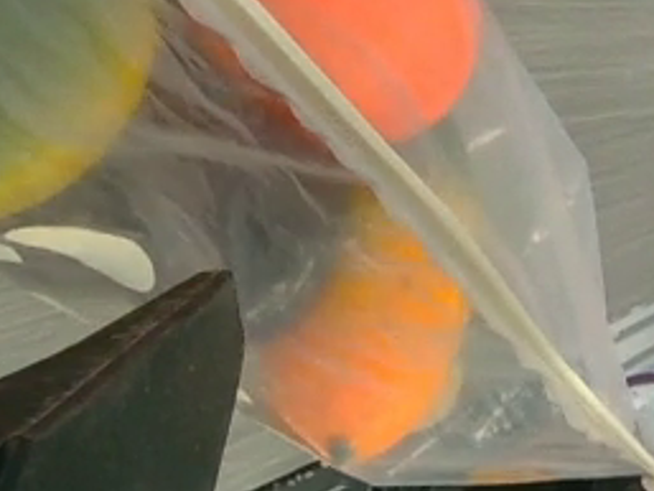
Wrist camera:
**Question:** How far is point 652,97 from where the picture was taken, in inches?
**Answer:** 24.8

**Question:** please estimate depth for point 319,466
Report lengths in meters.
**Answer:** 0.496

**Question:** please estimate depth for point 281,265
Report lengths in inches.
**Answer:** 8.6

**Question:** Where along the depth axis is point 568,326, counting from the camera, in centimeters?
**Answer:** 20.7

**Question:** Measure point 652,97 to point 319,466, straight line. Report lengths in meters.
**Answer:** 0.325

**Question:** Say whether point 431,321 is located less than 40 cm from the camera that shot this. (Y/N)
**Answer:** Y

